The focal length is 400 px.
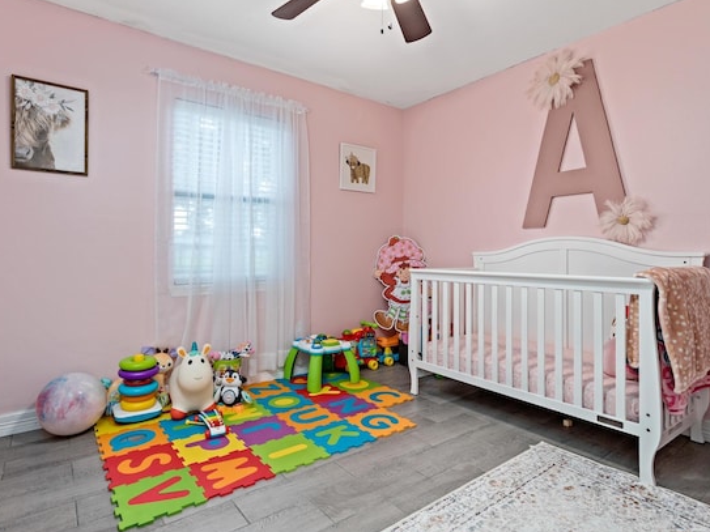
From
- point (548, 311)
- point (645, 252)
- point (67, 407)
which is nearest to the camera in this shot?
point (67, 407)

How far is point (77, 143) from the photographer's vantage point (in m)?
2.18

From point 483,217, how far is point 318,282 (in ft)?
4.56

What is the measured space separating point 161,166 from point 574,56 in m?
2.70

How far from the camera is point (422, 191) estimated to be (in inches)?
144

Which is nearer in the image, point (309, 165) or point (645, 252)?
point (645, 252)

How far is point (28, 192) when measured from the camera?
2051mm

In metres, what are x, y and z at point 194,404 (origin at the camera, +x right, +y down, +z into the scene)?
(-0.92, 0.79, 2.26)

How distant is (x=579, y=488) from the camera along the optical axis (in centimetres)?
163

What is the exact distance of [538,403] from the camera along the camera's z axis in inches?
81.4

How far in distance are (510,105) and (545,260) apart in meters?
1.17

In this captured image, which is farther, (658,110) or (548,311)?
(548,311)

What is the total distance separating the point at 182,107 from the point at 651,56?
276 cm

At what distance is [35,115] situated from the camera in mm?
2060

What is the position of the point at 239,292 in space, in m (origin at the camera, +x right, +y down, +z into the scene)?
(-0.80, 0.18, 2.74)

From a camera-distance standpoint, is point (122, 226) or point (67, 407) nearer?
point (67, 407)

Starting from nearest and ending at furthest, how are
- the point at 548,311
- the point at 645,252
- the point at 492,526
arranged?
1. the point at 492,526
2. the point at 645,252
3. the point at 548,311

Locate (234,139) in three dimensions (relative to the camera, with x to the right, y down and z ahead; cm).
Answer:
(-82, -87, 270)

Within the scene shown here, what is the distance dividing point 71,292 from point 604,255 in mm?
3076

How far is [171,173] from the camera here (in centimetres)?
248

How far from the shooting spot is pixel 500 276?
7.33 ft

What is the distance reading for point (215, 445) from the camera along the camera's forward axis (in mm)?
1911

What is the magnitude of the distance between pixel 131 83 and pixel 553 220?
282 centimetres
